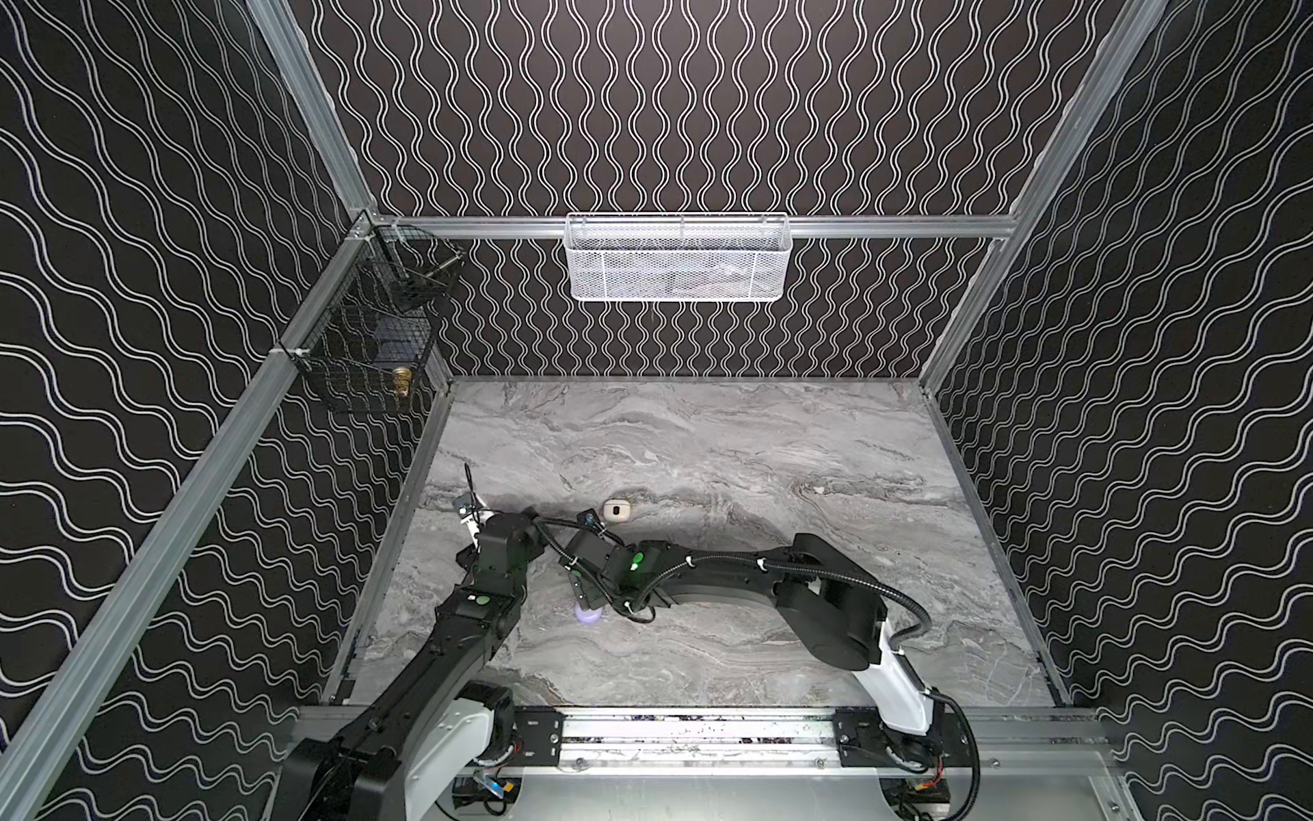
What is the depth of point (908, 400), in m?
1.186
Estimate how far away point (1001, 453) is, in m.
1.003
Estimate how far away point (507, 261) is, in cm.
103.1
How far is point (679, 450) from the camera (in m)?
1.101
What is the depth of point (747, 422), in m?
1.155
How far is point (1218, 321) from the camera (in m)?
0.600
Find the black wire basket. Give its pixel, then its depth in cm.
(366, 334), 95.2 cm
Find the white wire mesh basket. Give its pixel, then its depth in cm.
(719, 263), 96.7 cm
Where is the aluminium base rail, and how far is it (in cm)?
(590, 740), 77.3 cm
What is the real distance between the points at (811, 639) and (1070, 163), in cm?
90.0
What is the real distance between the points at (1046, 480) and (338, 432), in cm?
120.3
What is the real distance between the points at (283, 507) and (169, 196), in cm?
41.3
